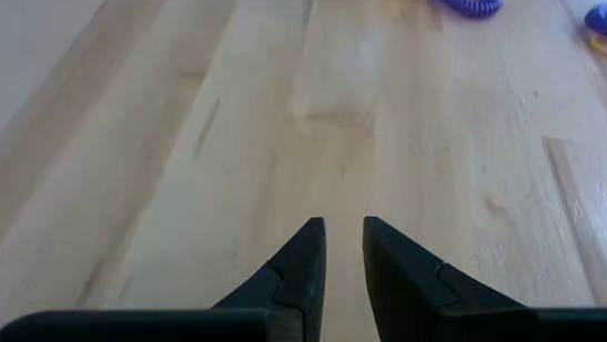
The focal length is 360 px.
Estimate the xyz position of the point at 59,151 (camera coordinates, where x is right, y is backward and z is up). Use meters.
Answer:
(-0.103, -0.157, 0.008)

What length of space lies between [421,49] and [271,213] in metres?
0.144

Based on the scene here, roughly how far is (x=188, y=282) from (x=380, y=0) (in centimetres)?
21.8

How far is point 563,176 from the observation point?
0.549 feet

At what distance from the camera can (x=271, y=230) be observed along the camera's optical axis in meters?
0.141

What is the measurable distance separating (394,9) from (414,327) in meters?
0.225

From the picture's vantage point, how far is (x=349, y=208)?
149 mm

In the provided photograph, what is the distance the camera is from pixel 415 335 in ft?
0.226

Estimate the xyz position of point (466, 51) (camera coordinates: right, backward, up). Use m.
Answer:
(0.100, -0.220, 0.074)

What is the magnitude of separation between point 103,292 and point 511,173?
176mm

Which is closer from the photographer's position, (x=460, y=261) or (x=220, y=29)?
(x=460, y=261)

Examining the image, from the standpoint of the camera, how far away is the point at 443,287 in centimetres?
6.5

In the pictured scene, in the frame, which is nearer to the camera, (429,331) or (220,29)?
(429,331)

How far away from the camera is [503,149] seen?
6.88 inches

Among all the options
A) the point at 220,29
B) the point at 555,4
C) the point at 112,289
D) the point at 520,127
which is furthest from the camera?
the point at 555,4

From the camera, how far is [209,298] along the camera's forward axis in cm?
12.5

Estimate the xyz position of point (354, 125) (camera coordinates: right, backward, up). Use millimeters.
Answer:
(25, -177, 22)

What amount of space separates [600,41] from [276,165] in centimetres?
24.2

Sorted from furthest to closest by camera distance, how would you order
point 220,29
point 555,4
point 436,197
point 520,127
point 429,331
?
point 555,4 > point 220,29 > point 520,127 > point 436,197 > point 429,331

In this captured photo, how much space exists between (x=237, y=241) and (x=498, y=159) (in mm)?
128

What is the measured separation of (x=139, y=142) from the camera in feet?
0.533

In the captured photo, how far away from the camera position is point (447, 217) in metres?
0.150
